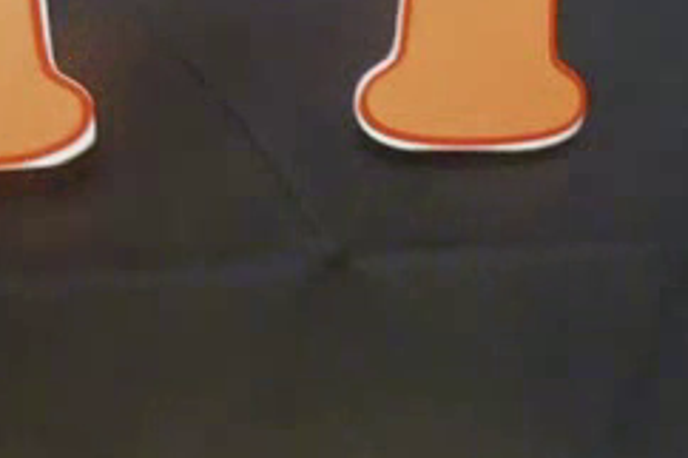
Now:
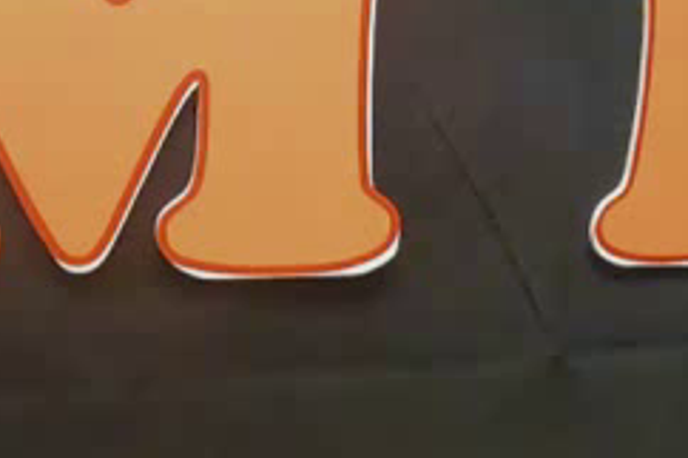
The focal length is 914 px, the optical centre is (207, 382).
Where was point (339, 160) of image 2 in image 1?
[14, 45]
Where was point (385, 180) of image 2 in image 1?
[71, 63]
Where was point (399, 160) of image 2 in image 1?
[94, 43]
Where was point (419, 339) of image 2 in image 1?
[152, 239]
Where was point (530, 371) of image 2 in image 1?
[293, 276]
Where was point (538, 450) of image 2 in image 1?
[323, 370]
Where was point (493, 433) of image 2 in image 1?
[257, 349]
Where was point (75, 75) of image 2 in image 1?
out of view
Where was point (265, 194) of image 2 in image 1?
out of view
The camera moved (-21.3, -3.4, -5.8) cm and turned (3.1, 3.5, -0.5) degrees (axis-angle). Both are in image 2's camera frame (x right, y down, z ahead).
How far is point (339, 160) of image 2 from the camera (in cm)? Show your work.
Match in image 1: (14, 45)
Lens distortion: too large to triangulate
Depth by eye ≈ 53.2 cm
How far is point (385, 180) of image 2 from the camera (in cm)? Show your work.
Match in image 1: (71, 63)
Lens distortion: too large to triangulate
Depth by eye ≈ 54.7 cm
